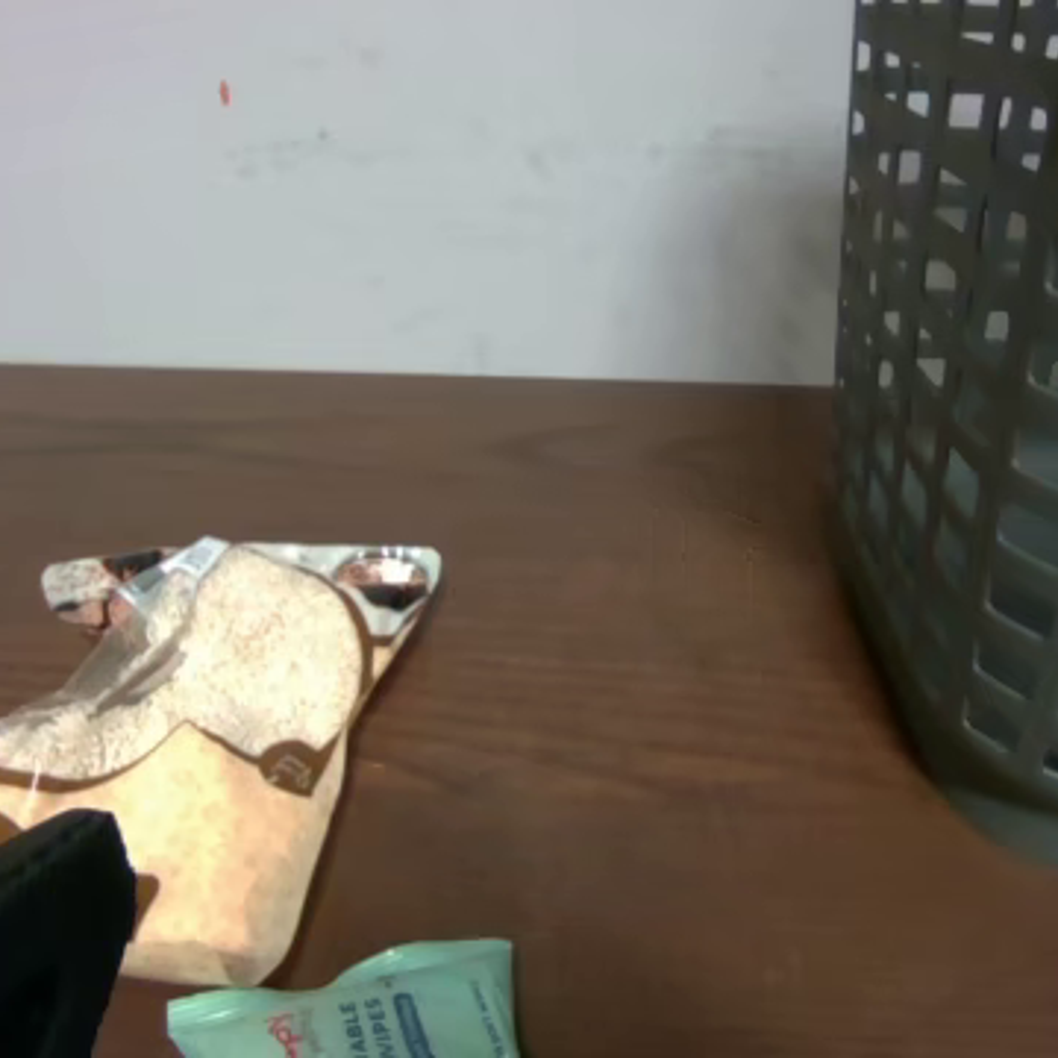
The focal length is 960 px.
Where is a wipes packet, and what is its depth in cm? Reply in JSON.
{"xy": [354, 1009], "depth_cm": 22.2}
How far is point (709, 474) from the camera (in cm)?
51.3
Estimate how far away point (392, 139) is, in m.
0.538
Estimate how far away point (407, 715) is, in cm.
35.4
